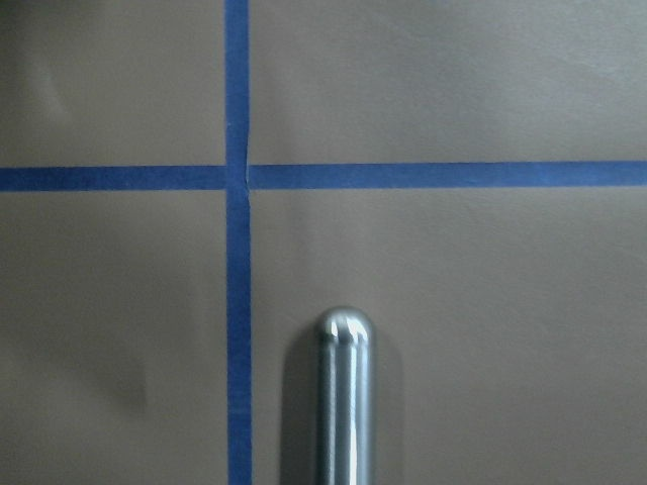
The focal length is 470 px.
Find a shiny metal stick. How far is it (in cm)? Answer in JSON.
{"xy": [345, 330], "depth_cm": 16.8}
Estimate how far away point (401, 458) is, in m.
0.18
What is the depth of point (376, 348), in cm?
18.2
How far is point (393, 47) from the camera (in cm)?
18.4
